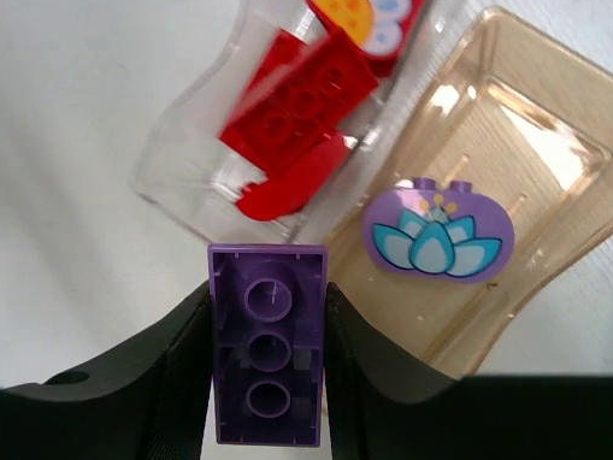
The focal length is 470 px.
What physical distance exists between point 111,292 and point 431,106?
0.220m

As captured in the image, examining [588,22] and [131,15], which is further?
[131,15]

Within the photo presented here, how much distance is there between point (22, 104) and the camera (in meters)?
0.308

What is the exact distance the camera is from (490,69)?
21.4cm

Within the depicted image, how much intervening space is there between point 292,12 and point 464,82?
9.6 centimetres

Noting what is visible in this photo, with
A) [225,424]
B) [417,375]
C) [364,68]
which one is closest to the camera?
[417,375]

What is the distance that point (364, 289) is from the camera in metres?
0.247

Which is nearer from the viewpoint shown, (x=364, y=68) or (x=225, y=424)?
(x=225, y=424)

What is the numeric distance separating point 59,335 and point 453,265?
26.3 cm

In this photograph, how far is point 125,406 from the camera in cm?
6.4

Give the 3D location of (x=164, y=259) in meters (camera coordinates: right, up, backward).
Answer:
(-0.086, -0.018, -0.283)

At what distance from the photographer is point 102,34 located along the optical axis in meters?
0.284

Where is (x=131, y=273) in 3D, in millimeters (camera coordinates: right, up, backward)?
(-109, -28, -291)

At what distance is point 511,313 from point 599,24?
5.23 inches

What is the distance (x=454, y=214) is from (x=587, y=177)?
67 mm

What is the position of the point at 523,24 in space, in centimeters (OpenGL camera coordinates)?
(7.1, 6.7, -15.7)

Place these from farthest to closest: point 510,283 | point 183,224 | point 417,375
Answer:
point 183,224 > point 510,283 > point 417,375

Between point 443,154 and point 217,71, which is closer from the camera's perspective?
point 443,154

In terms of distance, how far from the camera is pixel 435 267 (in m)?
0.200

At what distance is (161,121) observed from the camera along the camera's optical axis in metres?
0.276

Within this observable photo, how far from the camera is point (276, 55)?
226 millimetres

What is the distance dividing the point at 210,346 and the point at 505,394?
0.104m

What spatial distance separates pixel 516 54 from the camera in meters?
0.183
